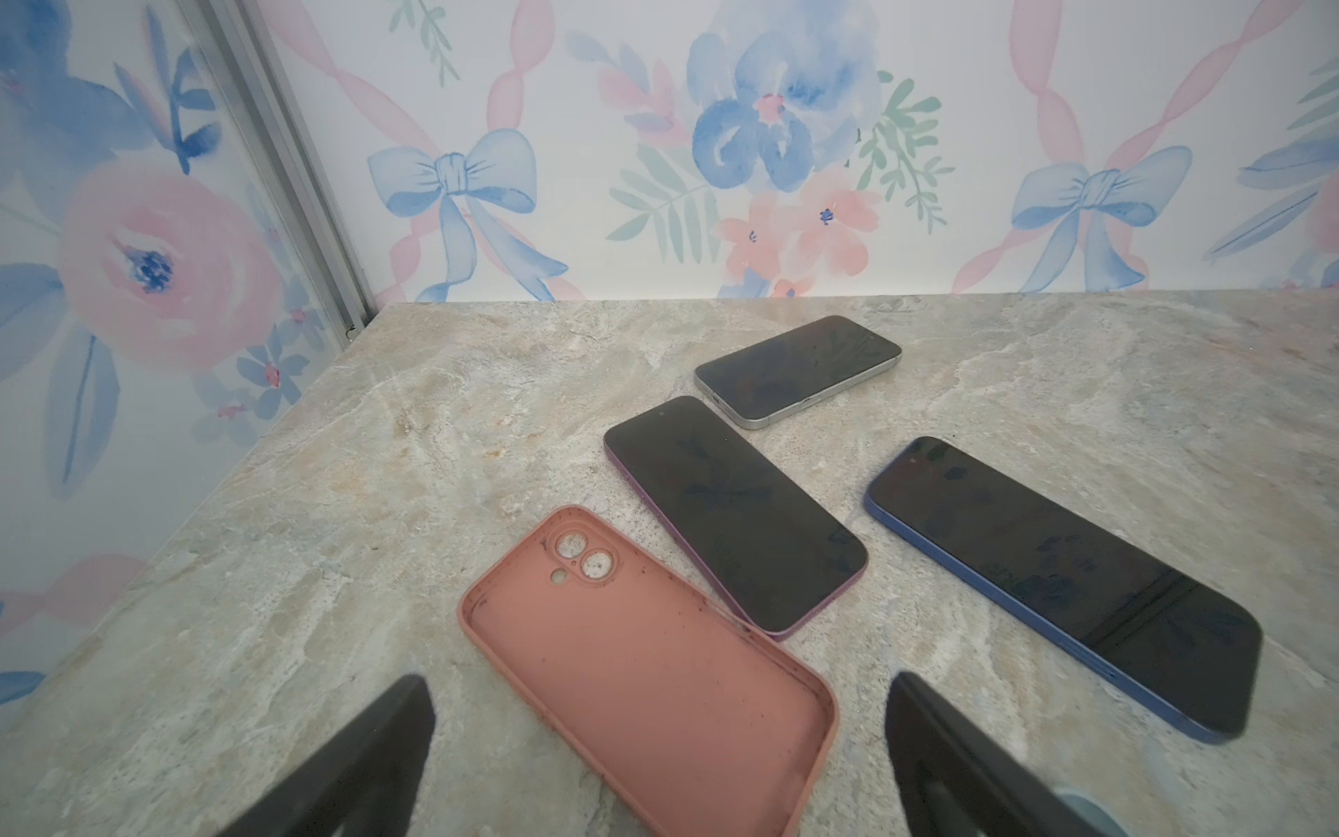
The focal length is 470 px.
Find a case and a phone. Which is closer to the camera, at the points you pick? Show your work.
Case: pixel (699, 719), depth ≈ 17.5 cm
Phone: pixel (1146, 626), depth ≈ 19.6 cm
Depths: 17.5 < 19.6
Answer: case
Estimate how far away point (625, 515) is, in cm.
25.3
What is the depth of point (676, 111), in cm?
38.2
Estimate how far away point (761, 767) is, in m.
0.164
